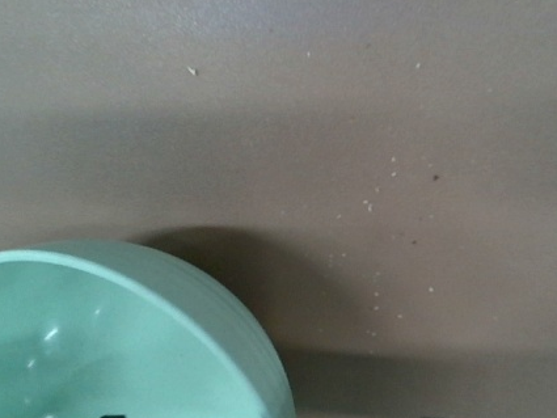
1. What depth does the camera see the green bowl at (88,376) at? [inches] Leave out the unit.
8.5
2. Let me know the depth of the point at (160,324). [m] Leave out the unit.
0.200
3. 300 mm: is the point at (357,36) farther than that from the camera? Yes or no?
no
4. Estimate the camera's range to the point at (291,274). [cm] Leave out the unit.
18.0
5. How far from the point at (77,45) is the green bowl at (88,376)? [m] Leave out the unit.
0.132
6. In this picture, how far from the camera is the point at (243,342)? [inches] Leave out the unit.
5.4
